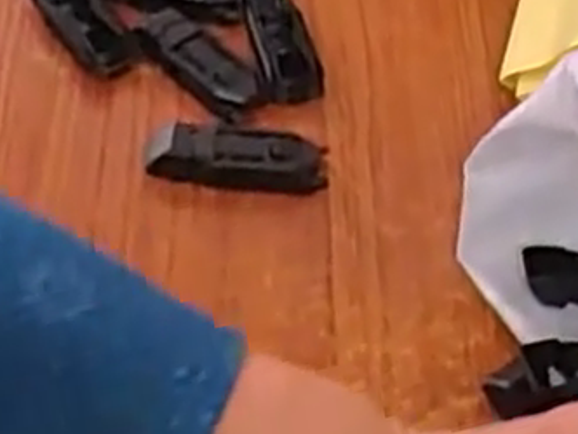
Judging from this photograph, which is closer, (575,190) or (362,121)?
(575,190)

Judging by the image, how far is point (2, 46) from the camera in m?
0.488

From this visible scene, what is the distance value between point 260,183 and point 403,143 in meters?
0.060

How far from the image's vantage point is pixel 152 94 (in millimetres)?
488

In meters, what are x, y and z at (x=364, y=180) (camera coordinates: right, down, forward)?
(0.029, -0.014, 0.460)

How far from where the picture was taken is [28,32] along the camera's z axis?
493 mm

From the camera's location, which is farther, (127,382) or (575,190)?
(575,190)

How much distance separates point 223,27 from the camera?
50.4cm

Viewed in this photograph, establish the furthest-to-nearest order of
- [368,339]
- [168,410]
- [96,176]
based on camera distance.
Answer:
[96,176] > [368,339] > [168,410]

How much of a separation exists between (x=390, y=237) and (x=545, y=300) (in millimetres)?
66

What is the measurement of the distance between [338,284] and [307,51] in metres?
0.107

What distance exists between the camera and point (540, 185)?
16.43 inches

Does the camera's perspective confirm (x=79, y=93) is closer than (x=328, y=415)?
No

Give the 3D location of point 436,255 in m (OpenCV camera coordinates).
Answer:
(0.054, 0.014, 0.434)

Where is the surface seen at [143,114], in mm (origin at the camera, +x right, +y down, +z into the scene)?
(-58, -41, 484)

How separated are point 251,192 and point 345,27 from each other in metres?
0.091

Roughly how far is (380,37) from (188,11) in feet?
0.263

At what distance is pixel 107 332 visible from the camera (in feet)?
0.929

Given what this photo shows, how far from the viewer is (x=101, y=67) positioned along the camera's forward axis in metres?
0.490

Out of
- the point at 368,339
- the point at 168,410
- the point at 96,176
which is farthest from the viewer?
the point at 96,176

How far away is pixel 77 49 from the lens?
49.0 centimetres

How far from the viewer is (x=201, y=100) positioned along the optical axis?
475 mm

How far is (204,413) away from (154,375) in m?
0.015
